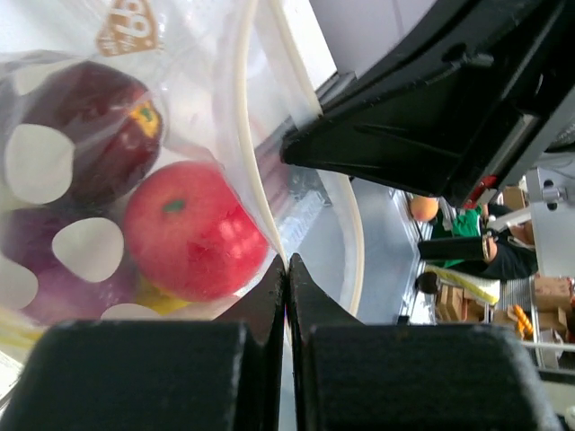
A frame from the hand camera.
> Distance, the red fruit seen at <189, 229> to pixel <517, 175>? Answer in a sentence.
They're about 6.1 inches apart.
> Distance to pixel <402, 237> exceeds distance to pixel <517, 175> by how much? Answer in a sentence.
Pixel <402, 237> is farther by 29.7 inches.
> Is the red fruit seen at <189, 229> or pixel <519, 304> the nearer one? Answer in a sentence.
The red fruit seen at <189, 229> sits closer.
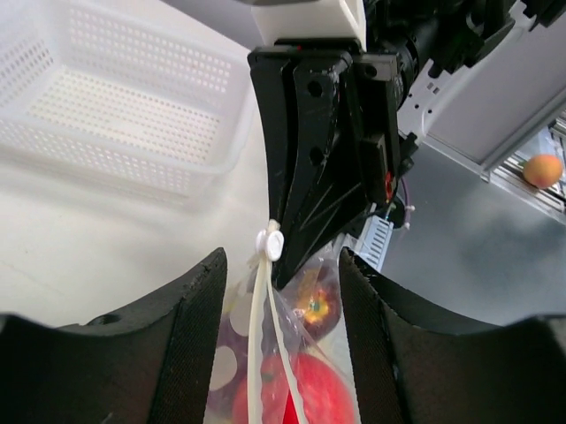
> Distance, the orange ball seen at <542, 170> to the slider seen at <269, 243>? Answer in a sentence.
They're about 33.6 inches apart.
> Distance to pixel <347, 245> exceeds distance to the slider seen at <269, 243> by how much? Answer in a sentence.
Pixel <347, 245> is farther by 13.4 inches.
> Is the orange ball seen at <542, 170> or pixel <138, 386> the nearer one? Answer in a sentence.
Pixel <138, 386> sits closer.
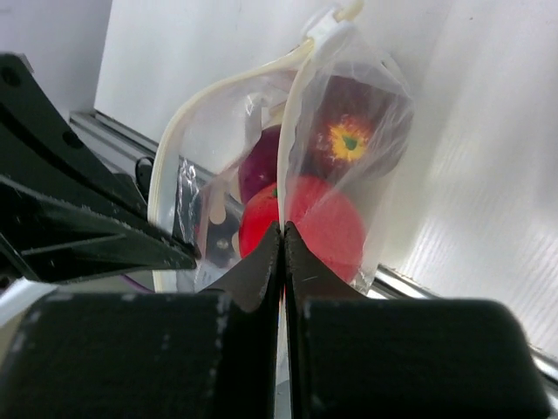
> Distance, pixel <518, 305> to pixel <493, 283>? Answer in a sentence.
They're about 1.0 inches apart.
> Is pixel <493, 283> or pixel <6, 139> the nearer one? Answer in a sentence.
Pixel <6, 139> sits closer.
